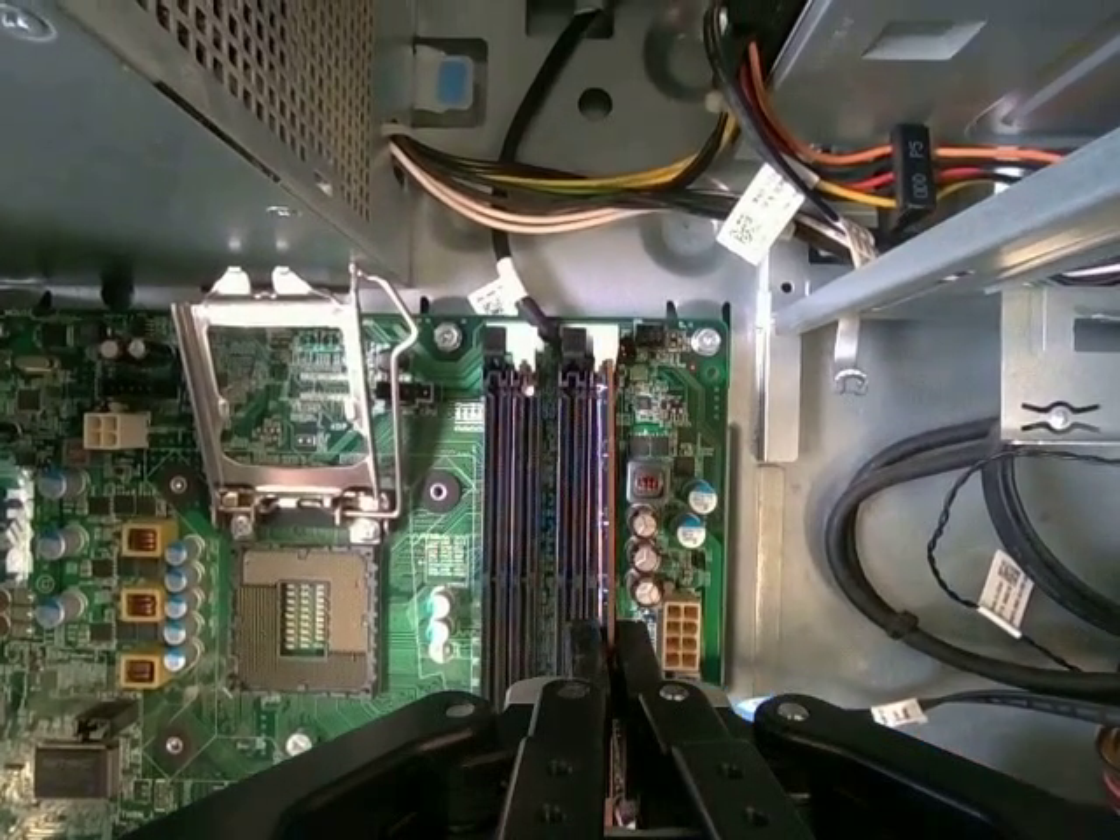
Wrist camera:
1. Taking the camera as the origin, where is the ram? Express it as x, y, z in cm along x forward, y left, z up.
(18.4, -1.2, -2.6)
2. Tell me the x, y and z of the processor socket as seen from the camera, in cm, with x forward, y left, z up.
(19.6, 7.4, -5.3)
